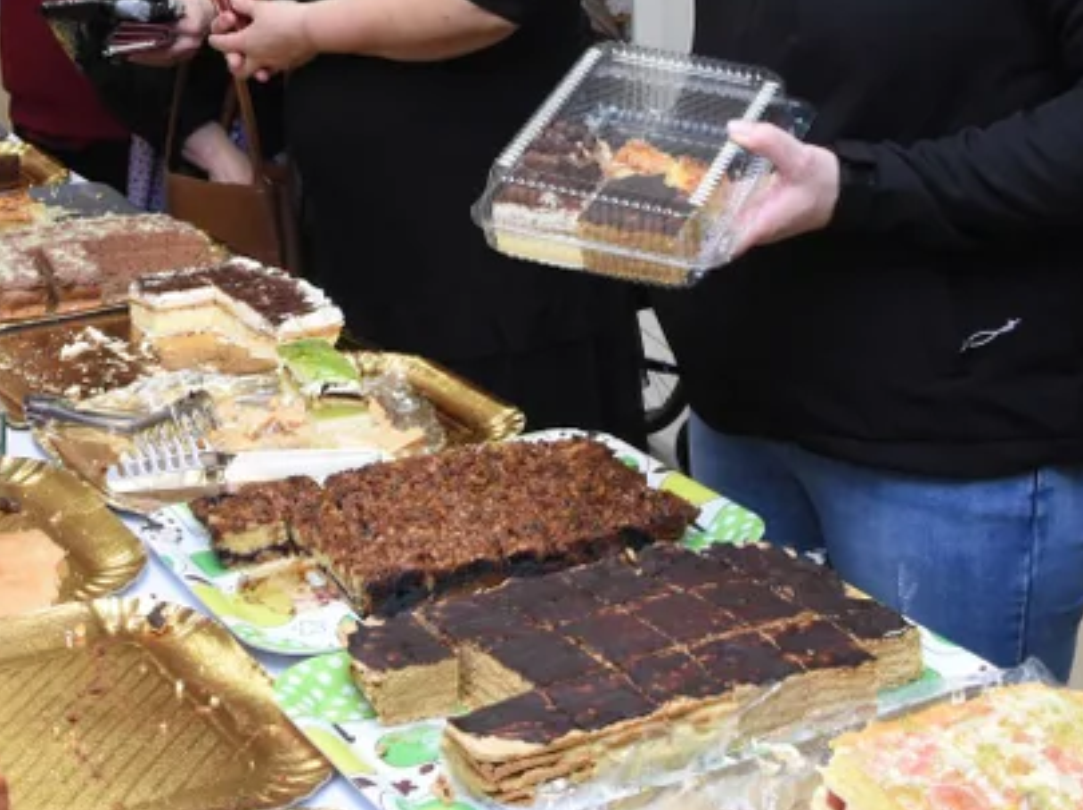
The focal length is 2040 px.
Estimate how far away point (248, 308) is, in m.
2.44
